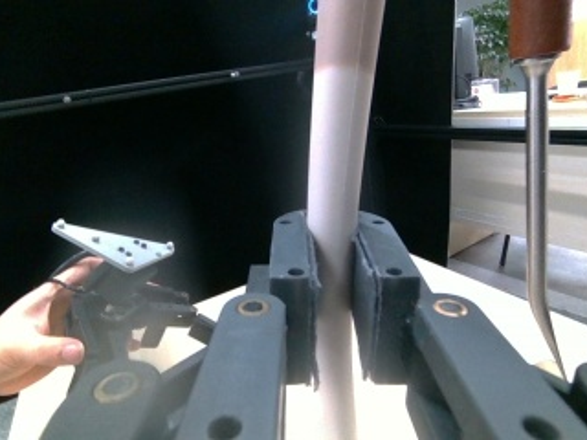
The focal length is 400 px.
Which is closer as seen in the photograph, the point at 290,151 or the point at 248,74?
the point at 248,74

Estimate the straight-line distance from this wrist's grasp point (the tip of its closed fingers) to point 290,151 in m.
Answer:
1.43

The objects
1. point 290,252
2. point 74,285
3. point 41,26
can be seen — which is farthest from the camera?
point 41,26

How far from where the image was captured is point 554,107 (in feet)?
4.16

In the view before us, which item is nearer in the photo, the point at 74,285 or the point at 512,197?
the point at 74,285

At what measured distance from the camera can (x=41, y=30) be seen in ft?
3.47

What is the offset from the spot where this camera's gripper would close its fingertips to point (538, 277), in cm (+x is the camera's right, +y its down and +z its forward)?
(8.5, 1.4, 4.0)

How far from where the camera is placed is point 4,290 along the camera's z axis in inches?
44.98

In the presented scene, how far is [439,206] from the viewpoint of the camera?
4.535ft

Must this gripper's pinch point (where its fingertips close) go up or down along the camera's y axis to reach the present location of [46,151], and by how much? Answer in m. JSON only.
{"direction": "up", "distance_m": 0.202}

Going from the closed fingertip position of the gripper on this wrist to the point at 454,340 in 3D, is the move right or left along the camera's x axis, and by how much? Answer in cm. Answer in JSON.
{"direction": "right", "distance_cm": 1.7}

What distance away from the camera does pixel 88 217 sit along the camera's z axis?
3.958ft

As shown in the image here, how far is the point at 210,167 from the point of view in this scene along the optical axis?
53.58 inches

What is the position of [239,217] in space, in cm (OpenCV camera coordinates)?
(-19.7, -1.0, 145.6)

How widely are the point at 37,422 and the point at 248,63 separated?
47.18 inches

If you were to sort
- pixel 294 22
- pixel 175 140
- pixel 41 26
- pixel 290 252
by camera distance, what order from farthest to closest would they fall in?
pixel 294 22
pixel 175 140
pixel 41 26
pixel 290 252

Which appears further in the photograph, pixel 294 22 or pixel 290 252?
pixel 294 22

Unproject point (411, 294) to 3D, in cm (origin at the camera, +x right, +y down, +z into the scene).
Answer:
(2.3, 1.5, 7.8)

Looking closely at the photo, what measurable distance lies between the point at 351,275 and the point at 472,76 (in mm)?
2145

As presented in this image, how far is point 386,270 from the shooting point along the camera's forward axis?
8.0cm

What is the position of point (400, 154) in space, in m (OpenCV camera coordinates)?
(0.390, -0.237, 1.446)

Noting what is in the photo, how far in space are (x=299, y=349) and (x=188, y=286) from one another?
4.584 feet

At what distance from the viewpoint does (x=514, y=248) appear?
1953 mm

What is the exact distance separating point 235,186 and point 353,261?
4.429 ft

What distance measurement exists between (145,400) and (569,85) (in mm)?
1842

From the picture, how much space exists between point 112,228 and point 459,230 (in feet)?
5.07

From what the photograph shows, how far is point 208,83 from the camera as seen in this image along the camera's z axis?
1280mm
